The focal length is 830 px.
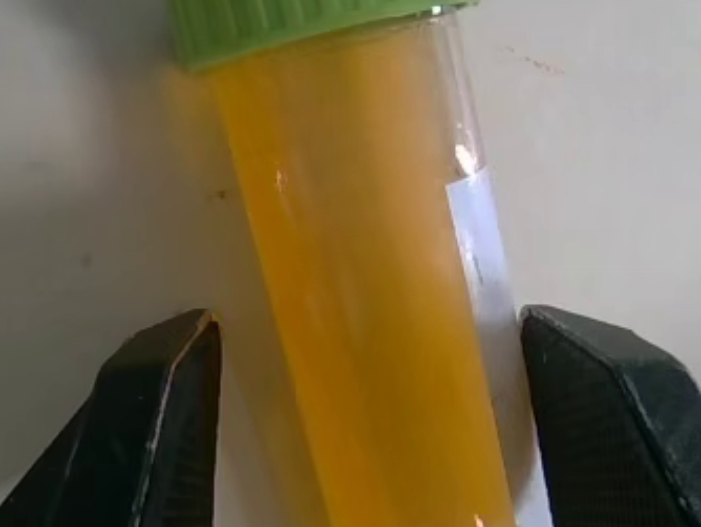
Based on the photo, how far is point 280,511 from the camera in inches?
4.29

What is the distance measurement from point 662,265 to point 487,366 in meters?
0.057

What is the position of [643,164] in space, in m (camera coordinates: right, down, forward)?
(0.049, -0.017, 0.141)

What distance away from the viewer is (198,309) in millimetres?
103

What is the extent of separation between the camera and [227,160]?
105mm

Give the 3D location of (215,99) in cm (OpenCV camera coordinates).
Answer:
(-1.7, -2.1, 10.4)

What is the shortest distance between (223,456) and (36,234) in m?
0.036

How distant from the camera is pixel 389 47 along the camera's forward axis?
87 mm

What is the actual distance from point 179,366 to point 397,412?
0.081 feet

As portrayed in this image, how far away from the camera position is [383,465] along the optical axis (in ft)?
0.314

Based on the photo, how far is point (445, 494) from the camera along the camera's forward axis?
98 millimetres

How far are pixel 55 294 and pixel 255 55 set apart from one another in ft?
0.120

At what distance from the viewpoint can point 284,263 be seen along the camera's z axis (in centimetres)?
9.4

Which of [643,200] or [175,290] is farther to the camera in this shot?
[643,200]

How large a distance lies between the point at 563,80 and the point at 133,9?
0.068 metres

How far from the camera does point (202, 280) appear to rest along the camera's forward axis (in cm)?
10.3

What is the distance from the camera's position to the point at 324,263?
91mm

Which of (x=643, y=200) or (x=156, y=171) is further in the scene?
(x=643, y=200)

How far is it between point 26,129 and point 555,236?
8.0 cm

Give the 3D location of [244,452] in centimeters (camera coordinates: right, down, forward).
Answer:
(-1.4, 2.4, 10.6)
